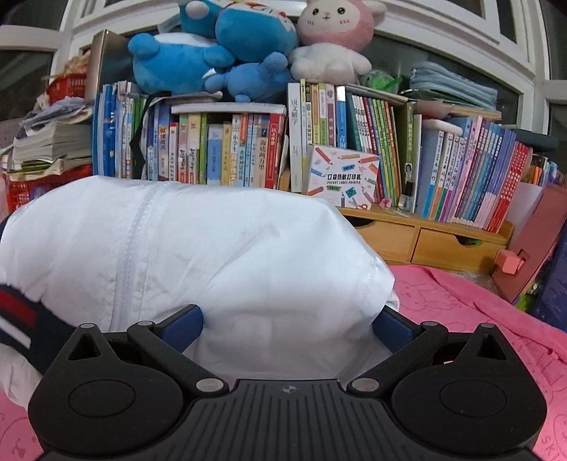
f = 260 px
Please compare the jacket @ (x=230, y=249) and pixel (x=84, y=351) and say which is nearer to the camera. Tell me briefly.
Pixel (x=84, y=351) is nearer.

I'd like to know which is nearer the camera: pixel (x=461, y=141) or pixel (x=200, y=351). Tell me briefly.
I'd say pixel (x=200, y=351).

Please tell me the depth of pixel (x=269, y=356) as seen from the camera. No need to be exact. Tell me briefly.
4 inches from the camera.

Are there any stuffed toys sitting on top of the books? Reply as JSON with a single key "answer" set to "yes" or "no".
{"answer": "yes"}

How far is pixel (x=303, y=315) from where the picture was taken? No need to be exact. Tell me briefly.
It's about 4 inches away.

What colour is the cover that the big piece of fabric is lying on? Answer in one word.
Pink

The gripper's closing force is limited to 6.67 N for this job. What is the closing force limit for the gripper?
6.67 N

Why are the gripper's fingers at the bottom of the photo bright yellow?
They aren't yellow; they're black.

